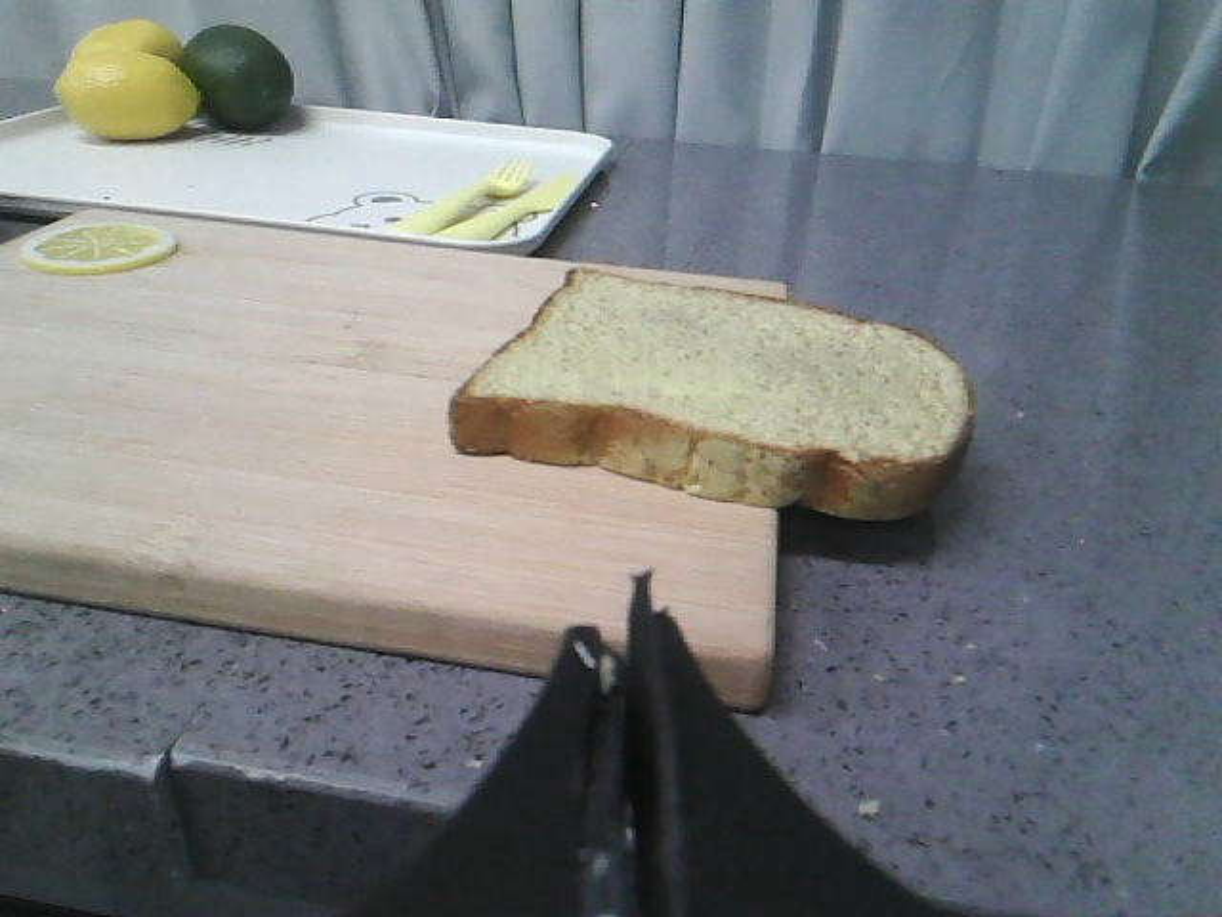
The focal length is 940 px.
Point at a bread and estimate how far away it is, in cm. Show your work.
Position in the image: (711, 392)
Opposite edges: (496, 352), (969, 440)
Size in pixels = sqrt((969 - 496)^2 + (440 - 352)^2) = 481 px
Physical size ≈ 14.0 cm
Depth = focal length * physical size / size in pixels = 940 * 14.0 / 481 = 27.4 cm
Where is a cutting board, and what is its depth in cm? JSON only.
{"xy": [226, 453], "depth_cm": 26.4}
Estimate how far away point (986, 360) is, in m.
0.392
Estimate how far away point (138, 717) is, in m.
0.200
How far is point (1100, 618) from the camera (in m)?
0.246
